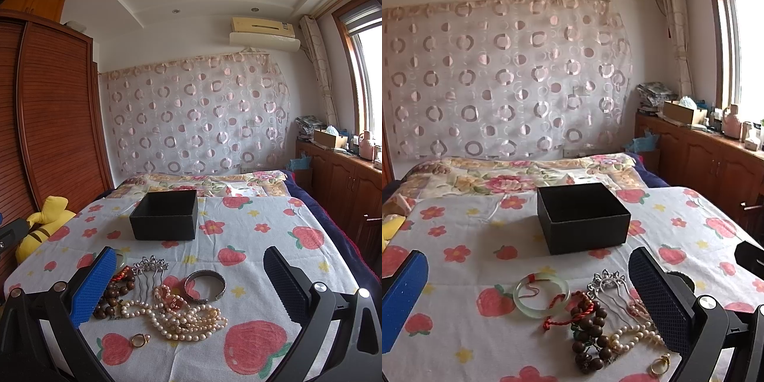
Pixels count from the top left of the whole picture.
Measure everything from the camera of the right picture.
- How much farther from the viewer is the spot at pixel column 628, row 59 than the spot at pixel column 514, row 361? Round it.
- 1.9 metres
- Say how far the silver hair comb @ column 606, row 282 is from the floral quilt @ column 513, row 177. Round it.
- 1.1 metres
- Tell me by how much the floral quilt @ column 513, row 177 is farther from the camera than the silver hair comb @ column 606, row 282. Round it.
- 1.0 metres
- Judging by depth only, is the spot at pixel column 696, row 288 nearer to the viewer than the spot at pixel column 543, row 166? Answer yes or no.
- yes
